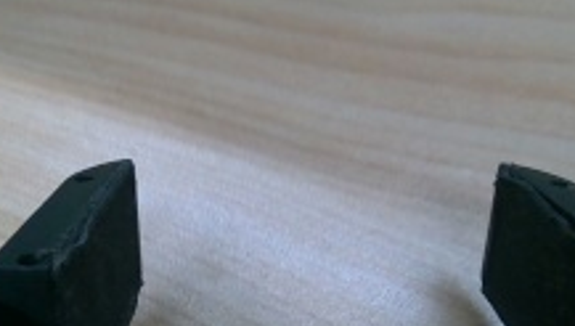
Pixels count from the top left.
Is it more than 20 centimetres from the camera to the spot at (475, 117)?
no
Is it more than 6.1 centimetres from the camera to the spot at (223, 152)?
yes
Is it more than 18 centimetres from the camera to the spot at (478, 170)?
no
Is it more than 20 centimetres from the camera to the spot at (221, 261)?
no
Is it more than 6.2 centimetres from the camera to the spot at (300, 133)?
yes
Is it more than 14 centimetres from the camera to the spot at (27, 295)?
no
